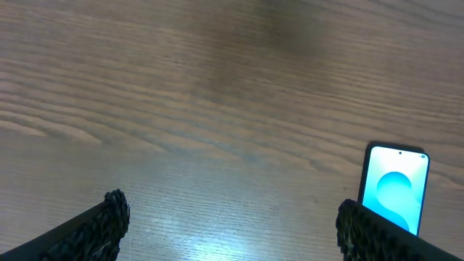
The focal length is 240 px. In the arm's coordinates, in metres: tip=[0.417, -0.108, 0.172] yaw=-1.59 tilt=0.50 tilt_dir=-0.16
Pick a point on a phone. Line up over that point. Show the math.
Phone: at (396, 163)
Where the gripper would land: (220, 165)
Offset right in the picture ≈ 0.207 m
Offset up in the picture ≈ 0.004 m
Picture right, in the arm's axes = (cos(yaw), sin(yaw)) = (cos(-1.59), sin(-1.59)) = (-0.019, -1.000)
Picture up, in the arm's axes = (-sin(yaw), cos(yaw)) = (1.000, -0.019)
Move = offset right · picture right + offset up · picture up = 0.207 · (-0.019, -1.000) + 0.004 · (1.000, -0.019) = (0.000, -0.207) m
New position = tip + move = (0.417, -0.108) + (0.000, -0.207) = (0.417, -0.315) m
Length of the move = √(0.000² + (-0.207)²) = 0.207 m
Lined up before moving (within 0.02 m)? 0.207 ≥ 0.02, so no
